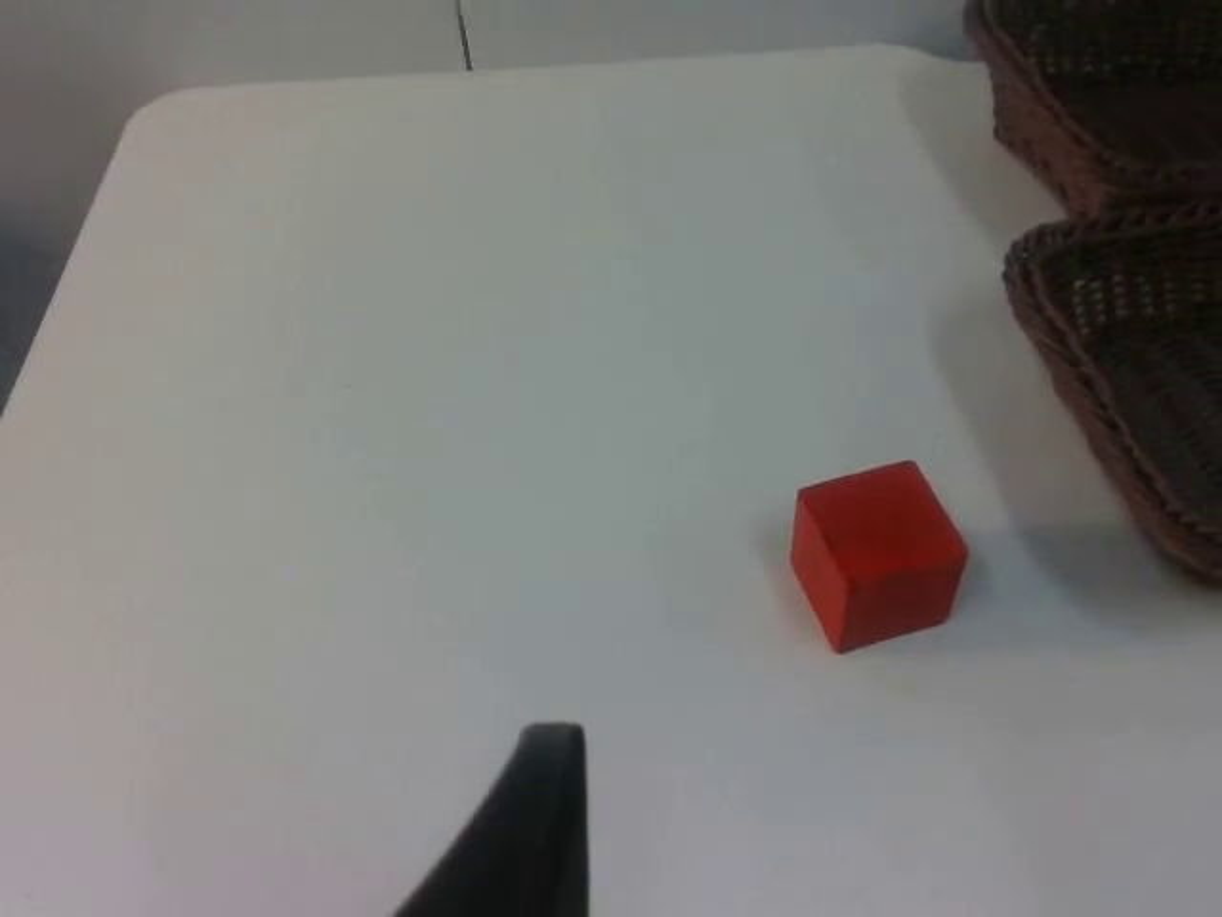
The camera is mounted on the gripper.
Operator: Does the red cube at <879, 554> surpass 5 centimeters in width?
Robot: yes
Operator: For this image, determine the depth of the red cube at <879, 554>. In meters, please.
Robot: 0.434 meters
